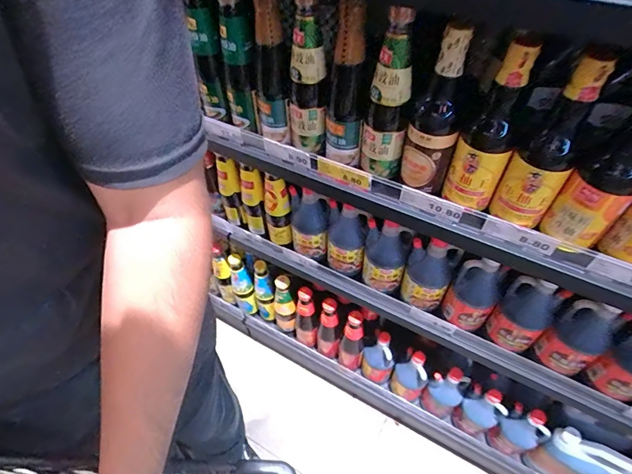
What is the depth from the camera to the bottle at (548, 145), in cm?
44.2
